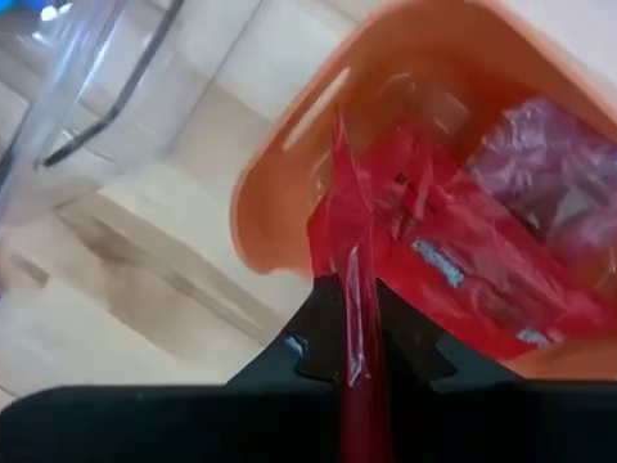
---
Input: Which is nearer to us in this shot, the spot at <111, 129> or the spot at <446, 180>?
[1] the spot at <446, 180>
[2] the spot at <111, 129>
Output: [1] the spot at <446, 180>
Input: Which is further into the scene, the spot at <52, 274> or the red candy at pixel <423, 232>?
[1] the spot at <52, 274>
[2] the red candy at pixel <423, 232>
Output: [1] the spot at <52, 274>
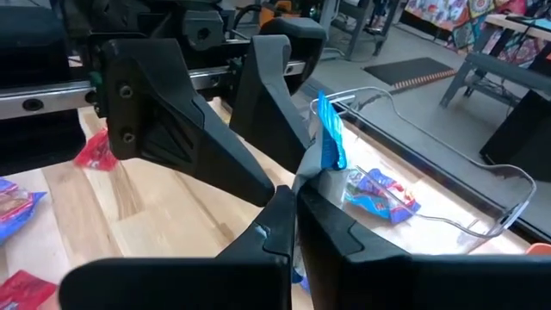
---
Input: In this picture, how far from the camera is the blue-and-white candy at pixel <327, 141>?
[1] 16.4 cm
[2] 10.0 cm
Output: [2] 10.0 cm
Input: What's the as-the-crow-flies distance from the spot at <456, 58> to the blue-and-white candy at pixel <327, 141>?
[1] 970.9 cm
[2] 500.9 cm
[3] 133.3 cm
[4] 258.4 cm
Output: [2] 500.9 cm
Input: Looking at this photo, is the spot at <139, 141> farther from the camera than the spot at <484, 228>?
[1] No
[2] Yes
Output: [1] No
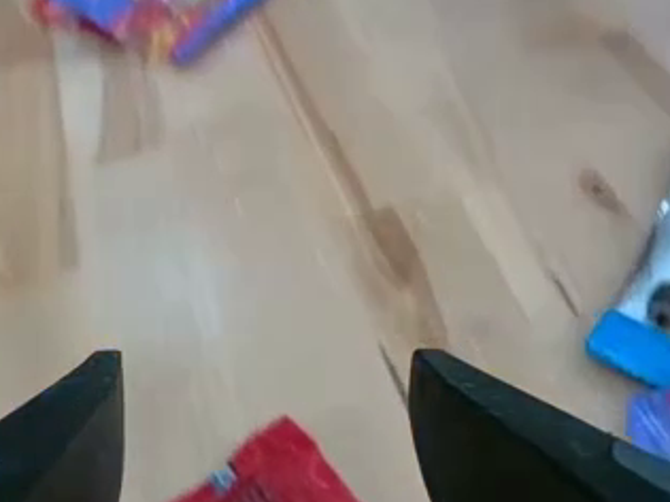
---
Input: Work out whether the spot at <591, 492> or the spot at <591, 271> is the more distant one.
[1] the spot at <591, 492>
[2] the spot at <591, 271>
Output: [2] the spot at <591, 271>
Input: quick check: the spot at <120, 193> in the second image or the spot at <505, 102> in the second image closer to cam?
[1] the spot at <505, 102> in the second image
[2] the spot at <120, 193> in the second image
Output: [2] the spot at <120, 193> in the second image
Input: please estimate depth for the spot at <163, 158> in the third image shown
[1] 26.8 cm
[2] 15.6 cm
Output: [1] 26.8 cm
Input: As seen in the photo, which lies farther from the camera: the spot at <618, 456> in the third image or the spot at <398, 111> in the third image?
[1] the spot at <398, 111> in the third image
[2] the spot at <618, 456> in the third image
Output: [1] the spot at <398, 111> in the third image
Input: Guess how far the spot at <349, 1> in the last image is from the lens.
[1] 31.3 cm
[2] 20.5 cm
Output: [1] 31.3 cm
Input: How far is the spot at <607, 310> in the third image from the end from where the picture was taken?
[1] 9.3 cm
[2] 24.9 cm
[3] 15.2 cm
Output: [3] 15.2 cm
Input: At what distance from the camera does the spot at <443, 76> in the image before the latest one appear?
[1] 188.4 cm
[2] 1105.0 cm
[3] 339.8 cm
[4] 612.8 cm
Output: [3] 339.8 cm
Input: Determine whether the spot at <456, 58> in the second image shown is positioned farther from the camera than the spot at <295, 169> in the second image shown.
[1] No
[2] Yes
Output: [2] Yes
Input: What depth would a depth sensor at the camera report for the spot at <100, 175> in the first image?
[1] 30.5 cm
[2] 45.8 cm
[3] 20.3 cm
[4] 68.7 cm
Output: [3] 20.3 cm
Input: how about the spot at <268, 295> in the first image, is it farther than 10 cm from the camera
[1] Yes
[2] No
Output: [1] Yes
